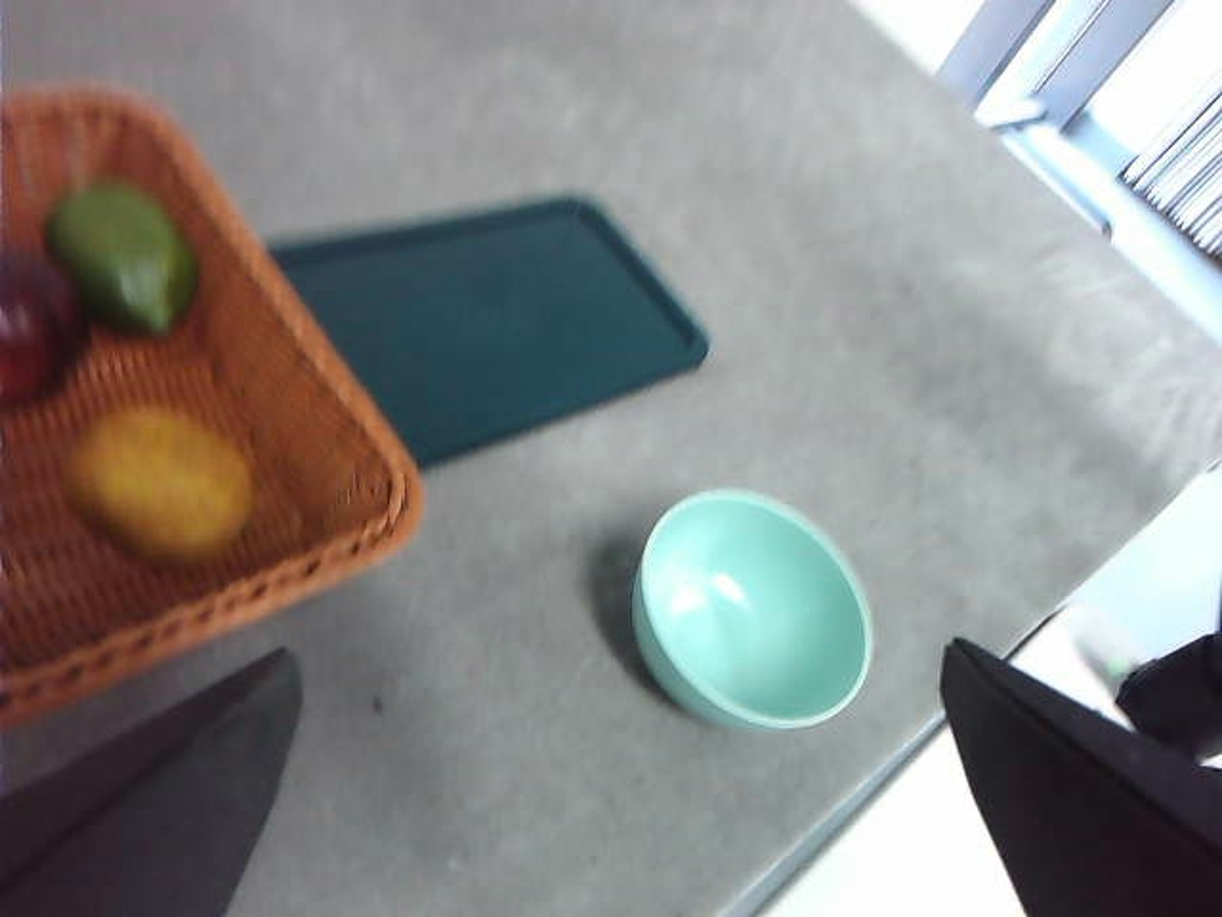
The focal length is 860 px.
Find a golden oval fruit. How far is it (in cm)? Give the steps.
Location: (161, 482)
Edge pixels: (124, 541), (201, 425)
Size in pixels = √((201 − 124)² + (541 − 425)²) = 139 px
Real size ≈ 5.5 cm
Distance = focal length × real size ÷ size in pixels = 860 × 5.5 ÷ 139 = 34.0 cm
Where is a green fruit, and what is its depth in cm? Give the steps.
Location: (121, 256)
Edge pixels: (86, 190), (169, 330)
Size in pixels = √((169 − 86)² + (330 − 190)²) = 163 px
Real size ≈ 7.0 cm
Distance = focal length × real size ÷ size in pixels = 860 × 7.0 ÷ 163 = 36.9 cm
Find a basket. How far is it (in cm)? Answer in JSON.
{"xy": [325, 459], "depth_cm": 38.4}
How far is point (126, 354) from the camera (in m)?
0.411
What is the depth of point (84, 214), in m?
0.384
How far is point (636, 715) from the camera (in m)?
0.414
